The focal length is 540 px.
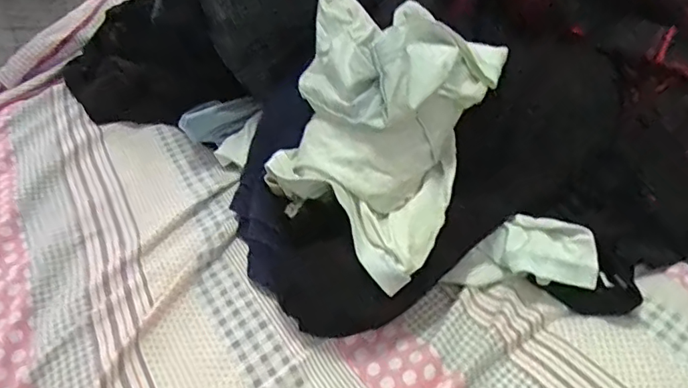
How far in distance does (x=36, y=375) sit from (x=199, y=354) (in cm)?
12.0

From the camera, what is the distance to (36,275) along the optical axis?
456mm

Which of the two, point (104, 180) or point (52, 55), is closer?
point (104, 180)

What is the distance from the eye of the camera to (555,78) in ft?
1.920

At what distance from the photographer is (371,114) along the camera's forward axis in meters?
0.414

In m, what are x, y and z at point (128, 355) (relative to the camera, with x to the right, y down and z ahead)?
(-0.160, 0.119, 0.394)

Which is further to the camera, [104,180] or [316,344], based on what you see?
[104,180]

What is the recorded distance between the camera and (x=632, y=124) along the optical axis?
552mm

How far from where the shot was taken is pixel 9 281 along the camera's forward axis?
456 millimetres

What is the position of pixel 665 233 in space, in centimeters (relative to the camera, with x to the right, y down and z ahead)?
(29.4, 3.6, 51.0)

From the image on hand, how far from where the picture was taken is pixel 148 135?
62.2cm

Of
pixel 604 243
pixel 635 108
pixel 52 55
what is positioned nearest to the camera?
pixel 604 243

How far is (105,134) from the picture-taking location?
2.036ft

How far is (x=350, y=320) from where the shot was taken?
16.37 inches

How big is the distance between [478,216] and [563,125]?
0.556ft

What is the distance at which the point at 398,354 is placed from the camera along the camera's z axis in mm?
415

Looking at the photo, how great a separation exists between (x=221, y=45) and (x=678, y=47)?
471 mm

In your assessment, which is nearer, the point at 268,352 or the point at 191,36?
the point at 268,352

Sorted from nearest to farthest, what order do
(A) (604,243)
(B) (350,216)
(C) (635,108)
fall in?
(B) (350,216)
(A) (604,243)
(C) (635,108)

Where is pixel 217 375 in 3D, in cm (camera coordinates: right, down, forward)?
(-9.3, 13.3, 39.6)

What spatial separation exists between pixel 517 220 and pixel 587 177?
0.361 feet

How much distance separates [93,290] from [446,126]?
32.4 centimetres

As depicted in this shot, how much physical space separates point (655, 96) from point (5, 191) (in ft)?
2.178
